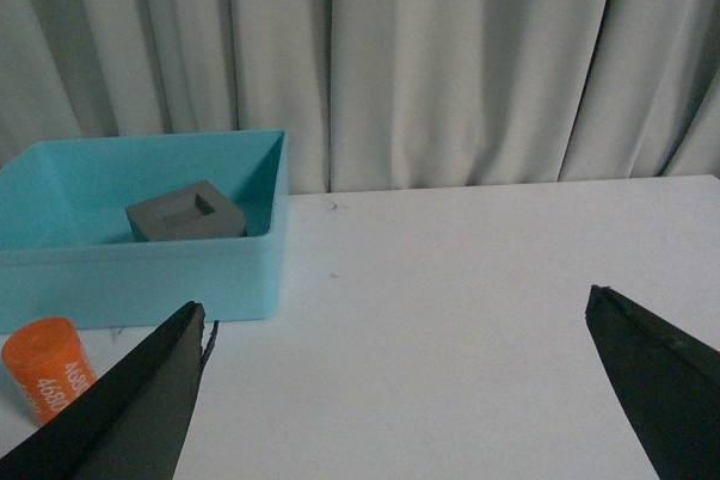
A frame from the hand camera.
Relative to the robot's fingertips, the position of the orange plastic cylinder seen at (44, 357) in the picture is lower.
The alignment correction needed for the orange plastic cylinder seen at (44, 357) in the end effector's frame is 20.9 cm to the left and 18.5 cm down.
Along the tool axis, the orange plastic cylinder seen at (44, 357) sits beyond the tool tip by 14.8 cm.
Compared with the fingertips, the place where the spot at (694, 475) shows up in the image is lower.
